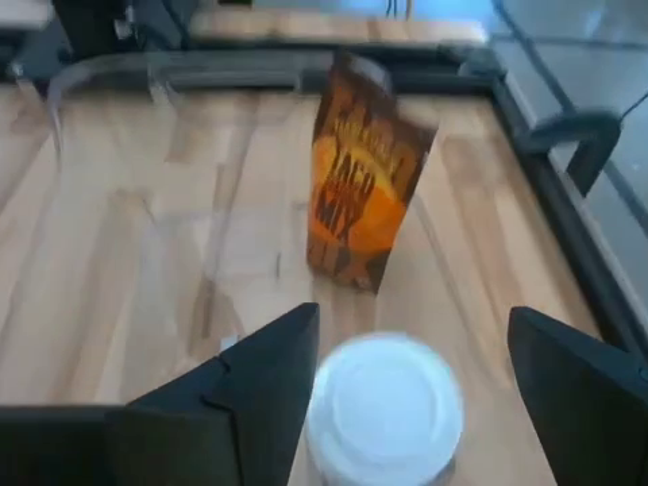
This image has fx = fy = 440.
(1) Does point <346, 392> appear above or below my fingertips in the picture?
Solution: Below.
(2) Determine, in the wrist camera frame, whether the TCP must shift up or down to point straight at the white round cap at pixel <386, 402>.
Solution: Down.
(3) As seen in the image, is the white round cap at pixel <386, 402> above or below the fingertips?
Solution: Below.
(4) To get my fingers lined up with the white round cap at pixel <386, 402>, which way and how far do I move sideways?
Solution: Left by 9 millimeters.
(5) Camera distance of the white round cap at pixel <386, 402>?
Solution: About 126 millimeters.
